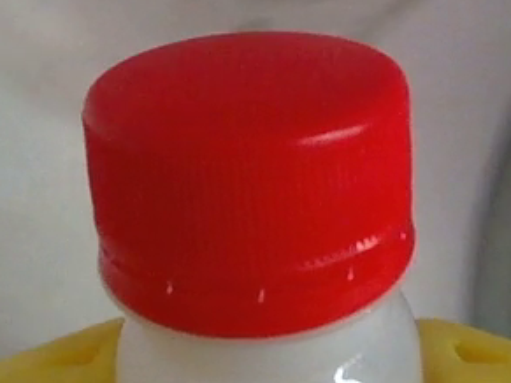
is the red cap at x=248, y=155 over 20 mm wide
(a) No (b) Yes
(b)
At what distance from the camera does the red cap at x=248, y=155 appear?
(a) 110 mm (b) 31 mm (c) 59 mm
(c)
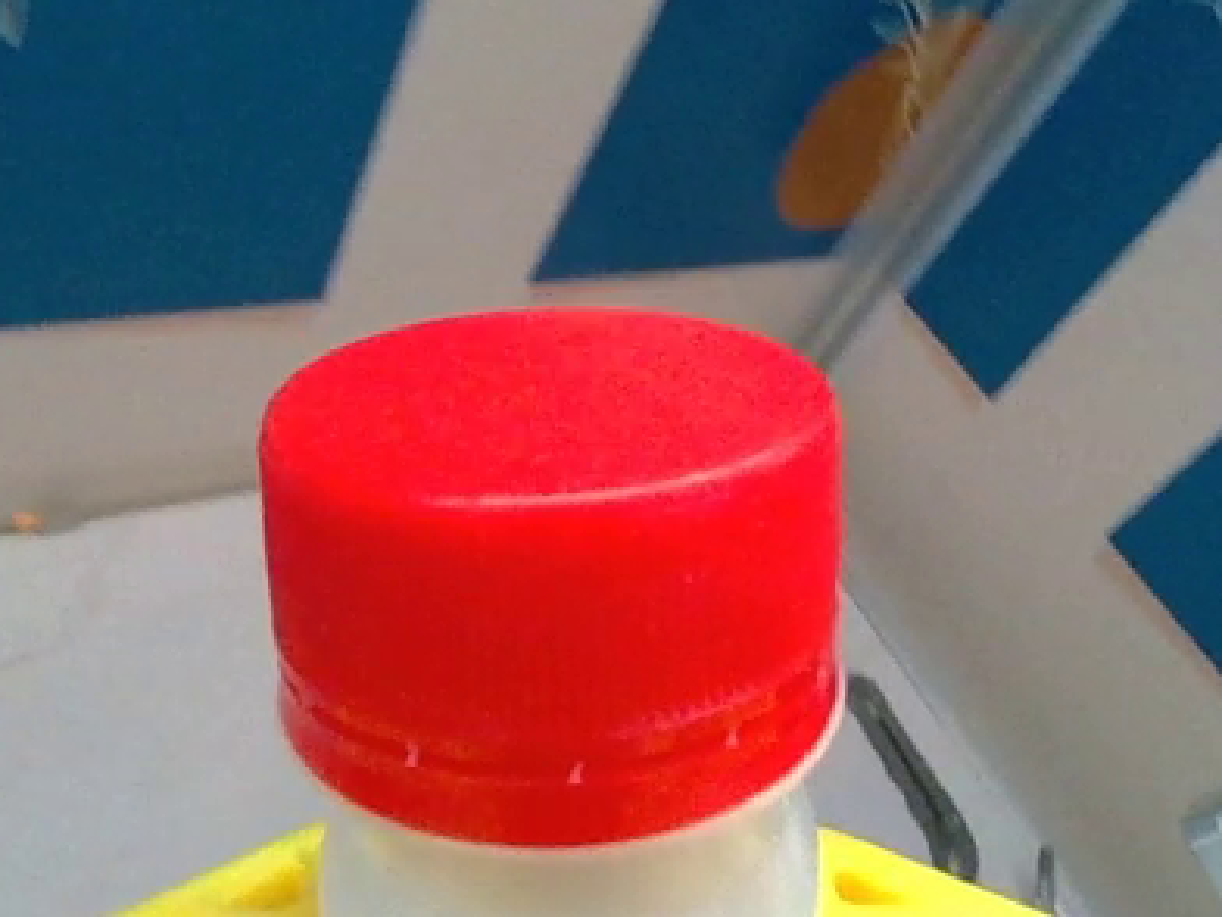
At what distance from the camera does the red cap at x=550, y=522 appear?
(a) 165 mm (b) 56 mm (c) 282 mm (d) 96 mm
(b)
